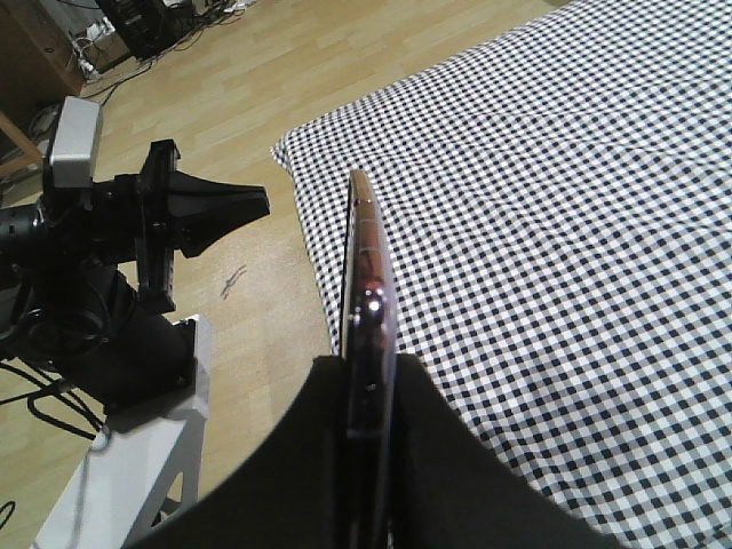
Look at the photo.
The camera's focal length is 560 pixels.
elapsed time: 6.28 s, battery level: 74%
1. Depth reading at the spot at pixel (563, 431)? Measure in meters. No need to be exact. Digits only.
0.66
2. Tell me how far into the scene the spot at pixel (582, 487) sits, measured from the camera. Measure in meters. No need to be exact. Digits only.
0.62
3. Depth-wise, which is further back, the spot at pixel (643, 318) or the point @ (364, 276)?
spot at pixel (643, 318)
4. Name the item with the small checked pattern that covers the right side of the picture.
A checkered cloth
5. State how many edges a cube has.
A cube has 12 edges.
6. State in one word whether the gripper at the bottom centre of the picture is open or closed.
Closed
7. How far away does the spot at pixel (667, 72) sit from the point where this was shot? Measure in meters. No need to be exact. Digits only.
0.98
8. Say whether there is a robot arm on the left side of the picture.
Yes, there is a robot arm on the left side.
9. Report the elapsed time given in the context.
The elapsed time is 6.28 s.
